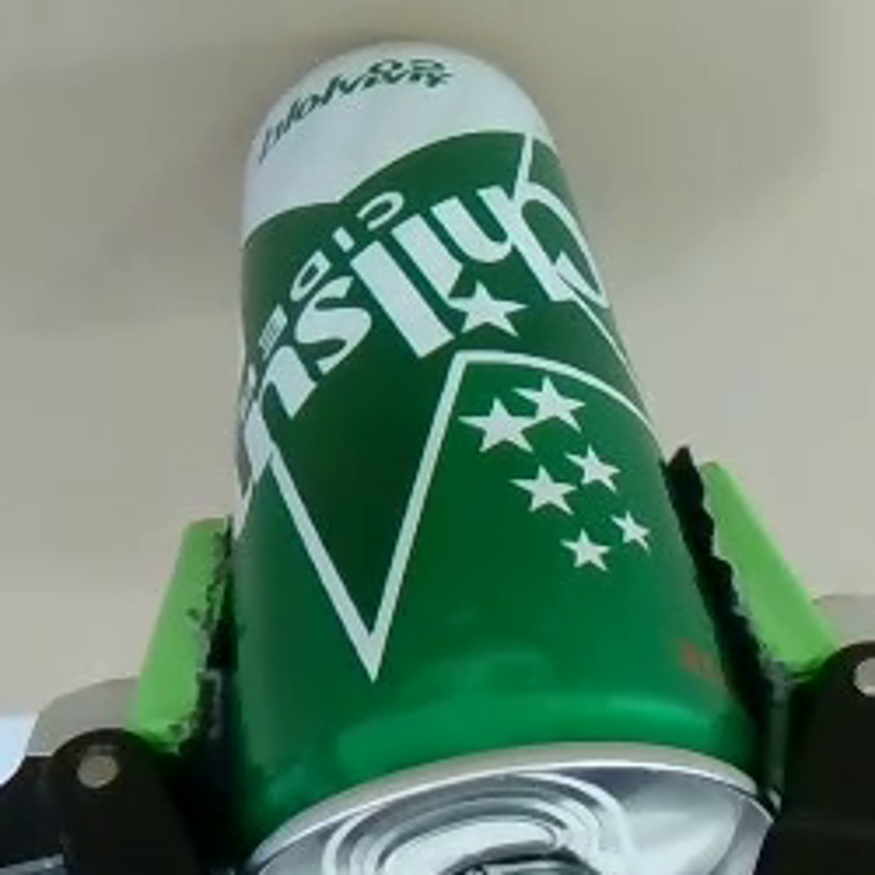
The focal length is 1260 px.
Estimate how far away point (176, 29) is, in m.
0.20
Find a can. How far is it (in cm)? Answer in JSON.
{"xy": [488, 722], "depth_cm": 9.9}
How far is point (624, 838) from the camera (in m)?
0.10
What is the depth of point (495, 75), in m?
0.20
